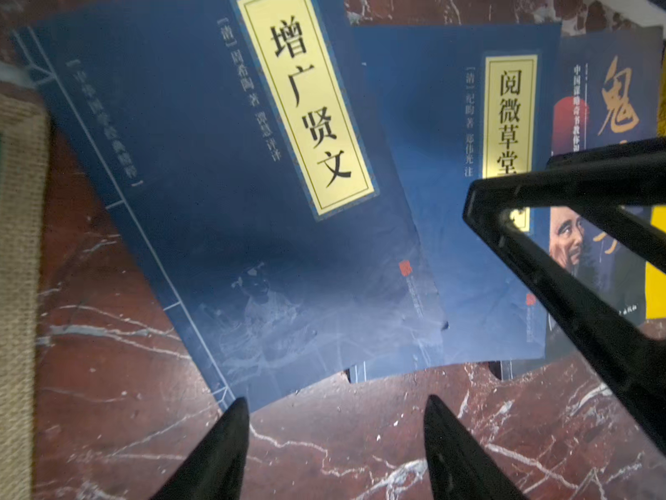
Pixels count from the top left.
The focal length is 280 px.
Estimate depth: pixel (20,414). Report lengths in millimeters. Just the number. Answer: 128
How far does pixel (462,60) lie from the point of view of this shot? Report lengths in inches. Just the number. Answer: 5.9
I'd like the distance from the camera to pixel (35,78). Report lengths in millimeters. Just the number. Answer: 110
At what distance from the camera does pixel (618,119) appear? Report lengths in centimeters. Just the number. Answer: 19.3
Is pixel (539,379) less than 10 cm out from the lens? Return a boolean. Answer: False
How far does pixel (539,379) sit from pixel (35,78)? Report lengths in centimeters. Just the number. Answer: 35.8
